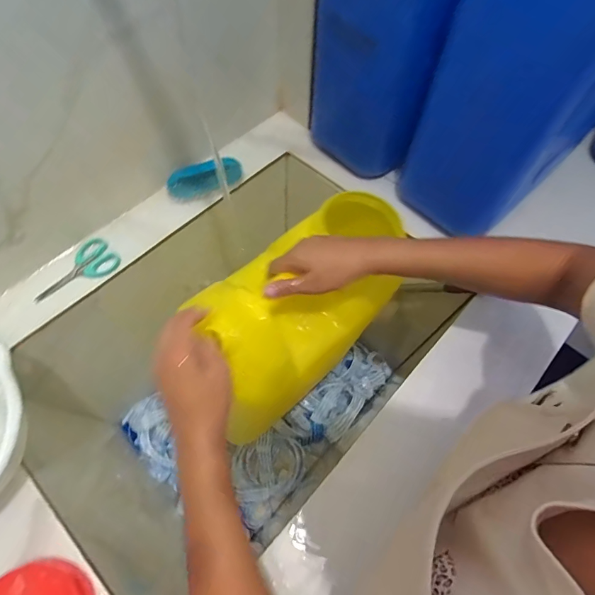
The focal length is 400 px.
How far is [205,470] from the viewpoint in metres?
0.32

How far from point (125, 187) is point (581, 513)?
0.63 metres

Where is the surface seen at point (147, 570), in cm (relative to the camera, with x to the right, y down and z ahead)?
(-19.1, 34.8, 50.5)

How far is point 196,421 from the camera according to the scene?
332mm

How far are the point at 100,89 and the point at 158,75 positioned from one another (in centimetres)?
8.3

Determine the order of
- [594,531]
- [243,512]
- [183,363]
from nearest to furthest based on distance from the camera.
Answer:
[594,531]
[183,363]
[243,512]

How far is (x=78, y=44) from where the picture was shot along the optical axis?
450 mm

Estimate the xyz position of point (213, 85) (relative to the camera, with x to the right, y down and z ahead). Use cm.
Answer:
(-14.9, -37.6, 70.4)

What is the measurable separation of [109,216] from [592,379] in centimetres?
62.5

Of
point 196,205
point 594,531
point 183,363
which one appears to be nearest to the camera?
point 594,531

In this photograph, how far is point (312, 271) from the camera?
42.8cm

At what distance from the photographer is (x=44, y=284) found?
0.57 meters

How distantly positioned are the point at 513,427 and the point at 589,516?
110mm

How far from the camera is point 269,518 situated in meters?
0.78

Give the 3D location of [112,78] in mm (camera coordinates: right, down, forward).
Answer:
(-229, -272, 492)

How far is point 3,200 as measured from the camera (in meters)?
0.48

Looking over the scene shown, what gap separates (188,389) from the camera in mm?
338

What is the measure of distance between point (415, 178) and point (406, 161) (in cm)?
4.0

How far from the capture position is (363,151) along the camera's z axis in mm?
671

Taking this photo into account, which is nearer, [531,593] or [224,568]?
[531,593]

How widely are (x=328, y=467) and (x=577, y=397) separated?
2.076ft

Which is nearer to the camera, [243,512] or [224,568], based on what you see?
[224,568]

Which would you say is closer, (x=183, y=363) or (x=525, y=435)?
(x=525, y=435)
